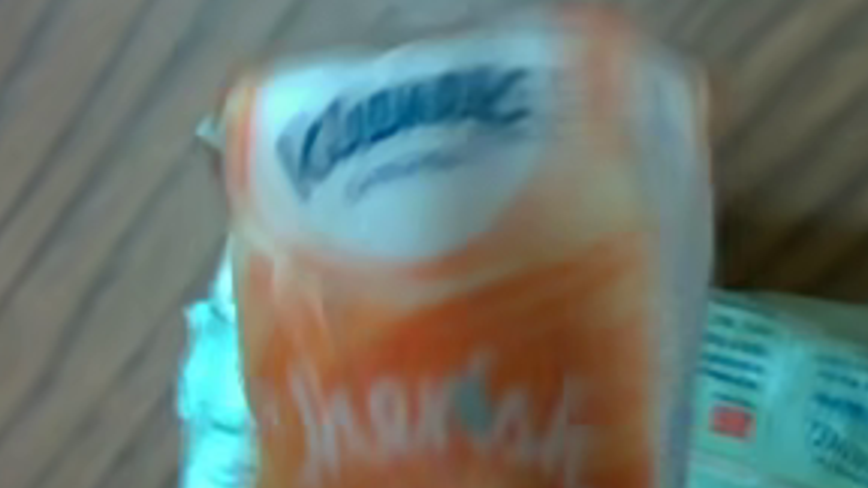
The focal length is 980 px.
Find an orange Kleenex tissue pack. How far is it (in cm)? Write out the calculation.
Pixel: (465, 170)
Opposite edges: (247, 399), (687, 380)
Span in the image = √((687 - 247)² + (399 - 380)²) = 440 px
True span ≈ 4.5 cm
Distance from the camera = focal length · true span / span in the image = 980 · 4.5 / 440 = 10.0 cm
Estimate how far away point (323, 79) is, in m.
0.095
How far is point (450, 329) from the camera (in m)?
0.093
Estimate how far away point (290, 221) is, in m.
0.095
